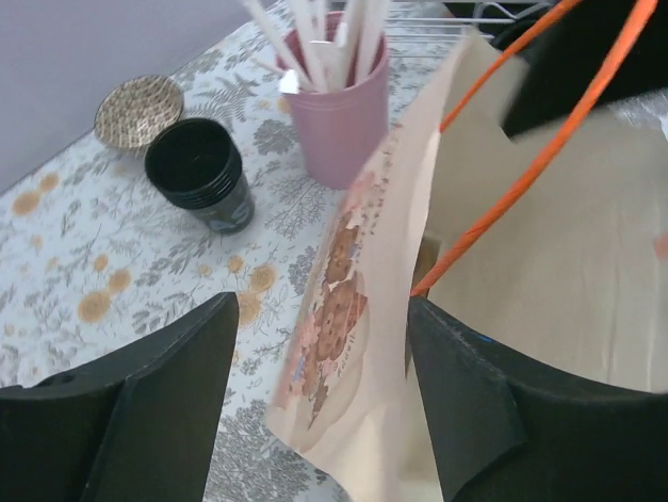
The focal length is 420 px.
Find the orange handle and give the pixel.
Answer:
(507, 198)

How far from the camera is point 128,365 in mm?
81

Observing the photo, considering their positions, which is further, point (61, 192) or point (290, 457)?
point (61, 192)

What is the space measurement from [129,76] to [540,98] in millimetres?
590

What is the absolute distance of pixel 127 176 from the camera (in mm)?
550

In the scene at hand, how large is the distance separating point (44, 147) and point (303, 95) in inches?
17.50

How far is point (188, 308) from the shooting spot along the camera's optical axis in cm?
46.6

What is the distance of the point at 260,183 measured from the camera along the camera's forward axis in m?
0.52

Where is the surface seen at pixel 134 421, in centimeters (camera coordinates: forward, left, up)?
(7.0, 3.4, -2.9)

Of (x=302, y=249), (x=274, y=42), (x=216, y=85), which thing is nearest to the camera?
(x=274, y=42)

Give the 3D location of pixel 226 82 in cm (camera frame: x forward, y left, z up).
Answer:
(59.4, 15.4, 24.1)

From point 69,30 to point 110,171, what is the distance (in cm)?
17.6

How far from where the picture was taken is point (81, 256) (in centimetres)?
51.0

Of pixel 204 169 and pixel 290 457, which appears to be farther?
pixel 204 169

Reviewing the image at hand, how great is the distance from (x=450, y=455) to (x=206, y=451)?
2.56 inches

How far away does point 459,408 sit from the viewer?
93 mm

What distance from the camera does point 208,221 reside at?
0.44 m

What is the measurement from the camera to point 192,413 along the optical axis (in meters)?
0.10
